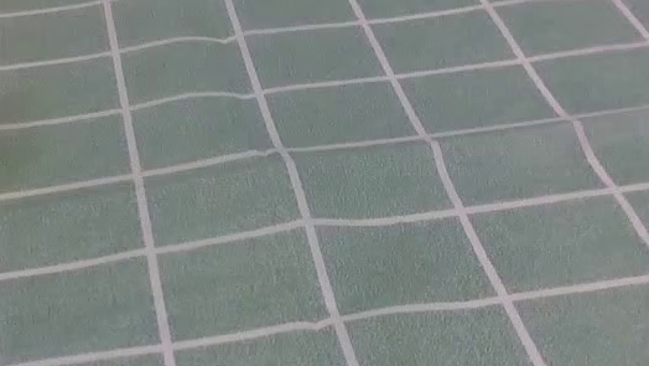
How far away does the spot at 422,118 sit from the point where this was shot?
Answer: 38.4 centimetres
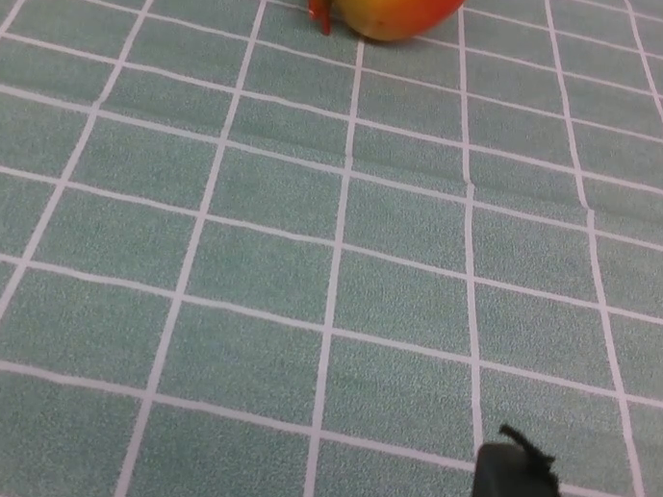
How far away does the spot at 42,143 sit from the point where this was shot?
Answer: 30.2 centimetres
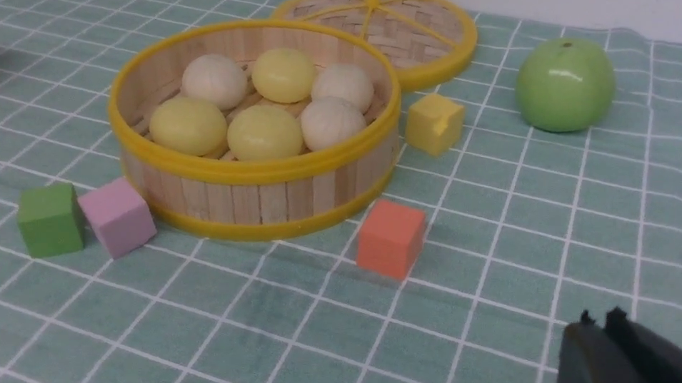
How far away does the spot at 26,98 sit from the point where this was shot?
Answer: 64.9 centimetres
